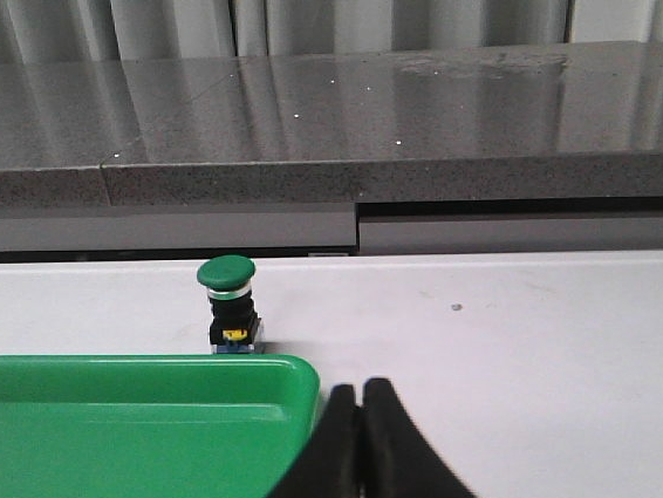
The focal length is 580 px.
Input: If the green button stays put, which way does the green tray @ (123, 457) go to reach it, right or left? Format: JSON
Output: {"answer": "right"}
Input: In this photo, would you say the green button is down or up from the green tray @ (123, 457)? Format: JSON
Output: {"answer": "up"}
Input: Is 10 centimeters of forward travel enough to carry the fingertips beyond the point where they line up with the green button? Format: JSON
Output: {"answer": false}
